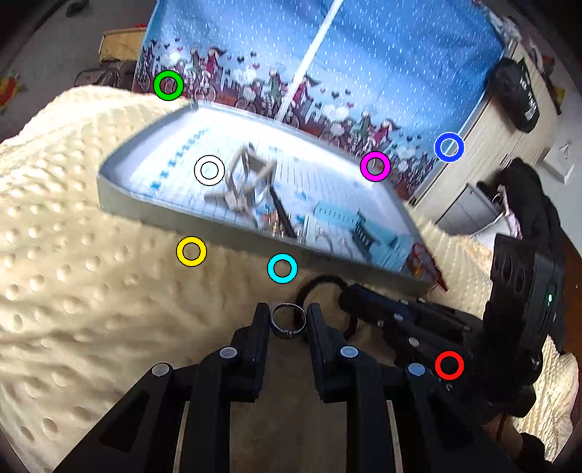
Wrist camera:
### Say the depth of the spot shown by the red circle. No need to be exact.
9 cm

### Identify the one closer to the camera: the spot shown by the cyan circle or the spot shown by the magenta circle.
the spot shown by the cyan circle

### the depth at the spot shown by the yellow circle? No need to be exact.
15 cm

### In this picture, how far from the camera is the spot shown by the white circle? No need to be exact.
21 cm

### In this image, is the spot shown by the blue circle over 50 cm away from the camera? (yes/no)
yes

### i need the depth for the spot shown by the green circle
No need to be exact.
67 cm

